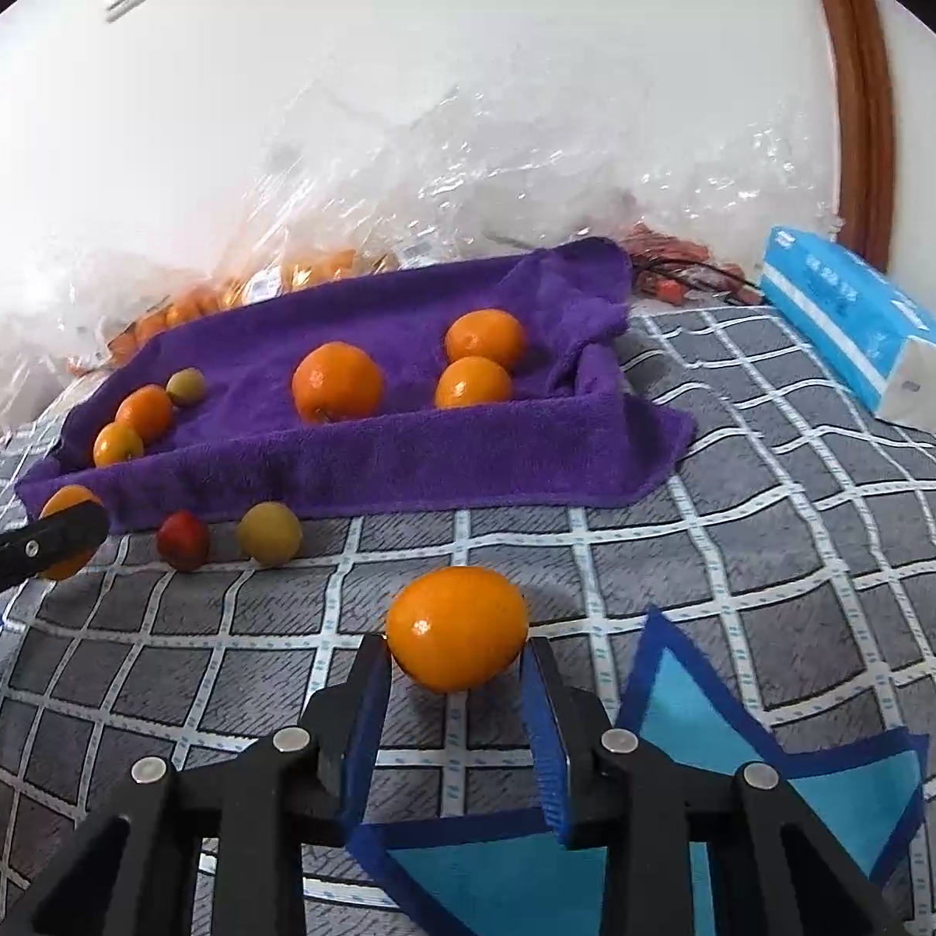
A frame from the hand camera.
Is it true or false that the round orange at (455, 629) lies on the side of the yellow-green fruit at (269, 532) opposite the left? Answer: True.
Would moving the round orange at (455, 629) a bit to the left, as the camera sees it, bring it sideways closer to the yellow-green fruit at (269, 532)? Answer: Yes.
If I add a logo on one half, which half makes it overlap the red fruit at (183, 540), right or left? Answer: Left.
